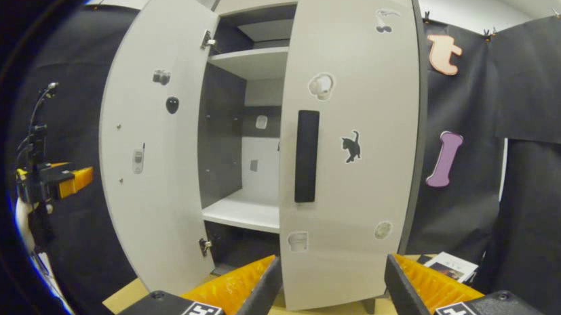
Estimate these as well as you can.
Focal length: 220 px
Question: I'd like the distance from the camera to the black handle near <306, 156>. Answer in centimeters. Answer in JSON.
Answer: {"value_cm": 30.9}

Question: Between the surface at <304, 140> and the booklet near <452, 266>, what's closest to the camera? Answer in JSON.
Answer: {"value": "surface at <304, 140>"}

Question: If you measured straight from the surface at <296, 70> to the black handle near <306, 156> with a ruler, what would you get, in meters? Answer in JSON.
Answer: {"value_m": 0.159}

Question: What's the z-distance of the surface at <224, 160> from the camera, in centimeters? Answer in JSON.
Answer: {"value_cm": 67.7}

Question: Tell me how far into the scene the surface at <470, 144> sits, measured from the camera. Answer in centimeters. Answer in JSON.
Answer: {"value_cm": 72.5}

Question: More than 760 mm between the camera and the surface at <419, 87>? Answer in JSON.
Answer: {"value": false}

